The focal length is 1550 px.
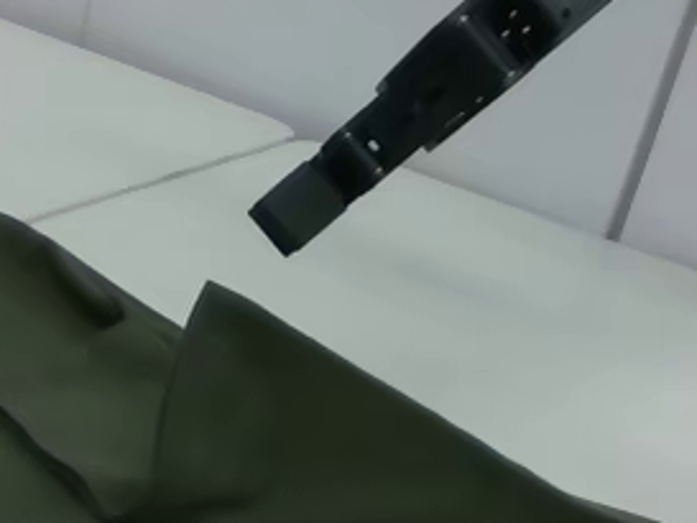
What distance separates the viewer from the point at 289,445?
0.515 m

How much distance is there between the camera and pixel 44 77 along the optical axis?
91.4cm

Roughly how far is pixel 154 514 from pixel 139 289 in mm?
192

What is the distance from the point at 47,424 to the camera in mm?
506

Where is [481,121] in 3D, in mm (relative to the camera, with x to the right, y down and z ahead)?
(75, -80, 908)

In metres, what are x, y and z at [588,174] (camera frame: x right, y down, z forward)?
(0.133, -0.048, 0.891)

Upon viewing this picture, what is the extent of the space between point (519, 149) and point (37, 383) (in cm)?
43.6

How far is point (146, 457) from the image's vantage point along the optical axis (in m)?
0.504

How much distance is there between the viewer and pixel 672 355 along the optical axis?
0.739m

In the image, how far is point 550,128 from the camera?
0.894 meters

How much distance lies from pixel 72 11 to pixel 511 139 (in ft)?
0.995

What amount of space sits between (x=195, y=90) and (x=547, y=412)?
415mm

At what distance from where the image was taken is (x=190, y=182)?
80.3 cm

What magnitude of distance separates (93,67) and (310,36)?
0.454 feet

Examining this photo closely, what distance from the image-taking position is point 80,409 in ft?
1.716

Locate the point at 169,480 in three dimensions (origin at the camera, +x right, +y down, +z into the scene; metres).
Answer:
(-0.056, 0.070, 0.489)

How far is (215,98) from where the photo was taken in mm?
974

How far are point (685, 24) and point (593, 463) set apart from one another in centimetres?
33.3
